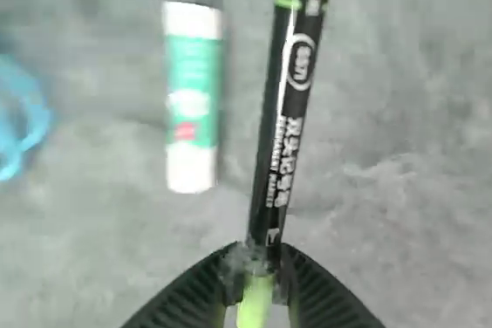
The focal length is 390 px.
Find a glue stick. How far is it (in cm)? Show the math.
Position in the image: (193, 23)
Endpoints: (192, 3), (192, 193)
Size in pixels = 193 − 3 = 190 px
True size ≈ 8.7 cm
Distance = focal length × true size / size in pixels = 390 × 8.7 / 190 = 17.9 cm
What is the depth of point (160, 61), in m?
0.189
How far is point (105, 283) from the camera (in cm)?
22.9
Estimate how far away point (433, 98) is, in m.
0.199
